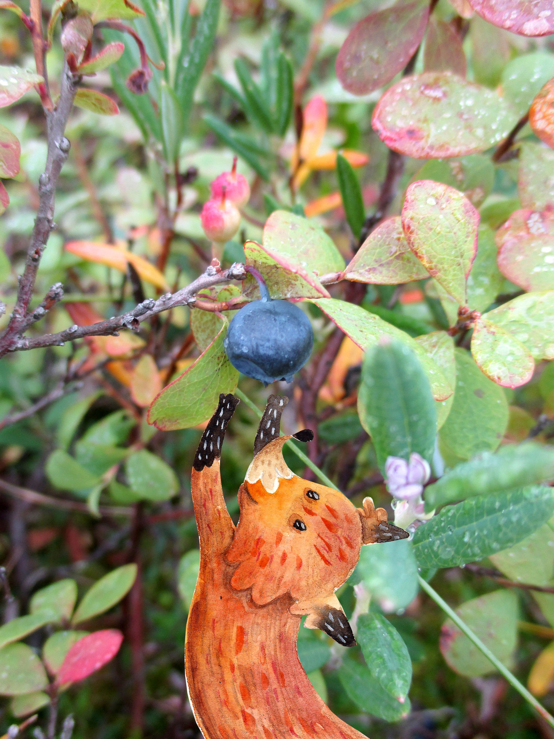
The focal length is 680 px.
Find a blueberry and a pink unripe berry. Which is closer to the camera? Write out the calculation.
Blueberry: pixel (269, 340), depth ≈ 7.8 cm
Pink unripe berry: pixel (232, 187), depth ≈ 10.0 cm
Compare the depths: 7.8 < 10.0
Closer to the camera: blueberry
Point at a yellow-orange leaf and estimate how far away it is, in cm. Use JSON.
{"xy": [117, 260], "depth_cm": 11.9}
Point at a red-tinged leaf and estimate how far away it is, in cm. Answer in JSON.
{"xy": [441, 116], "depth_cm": 9.2}
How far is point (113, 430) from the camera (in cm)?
14.4
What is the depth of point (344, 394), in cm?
13.8
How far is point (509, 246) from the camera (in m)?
0.090
